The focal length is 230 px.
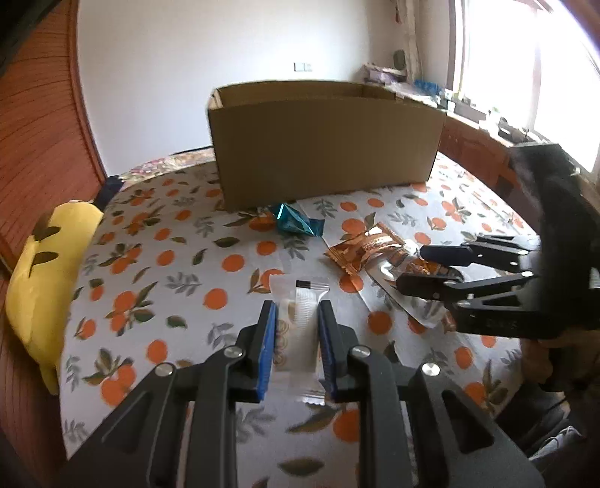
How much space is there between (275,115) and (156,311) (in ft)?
0.664

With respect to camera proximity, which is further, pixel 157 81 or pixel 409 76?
pixel 409 76

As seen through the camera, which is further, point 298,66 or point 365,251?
point 298,66

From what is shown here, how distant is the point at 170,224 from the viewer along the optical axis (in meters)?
0.242

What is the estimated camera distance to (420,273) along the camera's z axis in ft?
0.565

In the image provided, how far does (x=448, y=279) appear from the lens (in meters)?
0.134

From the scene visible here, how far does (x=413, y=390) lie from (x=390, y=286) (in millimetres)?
130

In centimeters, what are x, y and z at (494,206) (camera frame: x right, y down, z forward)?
(33.8, -7.3, 28.4)

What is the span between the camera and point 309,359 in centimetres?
10.2

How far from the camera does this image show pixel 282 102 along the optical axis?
178mm

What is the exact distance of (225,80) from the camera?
4.620 ft

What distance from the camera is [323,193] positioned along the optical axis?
0.896ft

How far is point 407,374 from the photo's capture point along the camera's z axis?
6.6cm

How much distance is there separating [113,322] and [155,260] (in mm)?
79

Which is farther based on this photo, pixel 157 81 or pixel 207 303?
pixel 157 81

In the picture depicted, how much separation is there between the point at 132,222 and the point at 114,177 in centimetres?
88.6

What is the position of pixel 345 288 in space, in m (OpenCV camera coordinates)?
(0.039, 0.032, 0.184)

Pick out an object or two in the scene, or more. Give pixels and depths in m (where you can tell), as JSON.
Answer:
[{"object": "yellow plush toy", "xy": [45, 278]}, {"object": "clear white snack packet", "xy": [301, 330]}, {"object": "cluttered wooden sideboard", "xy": [468, 124], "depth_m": 0.975}]
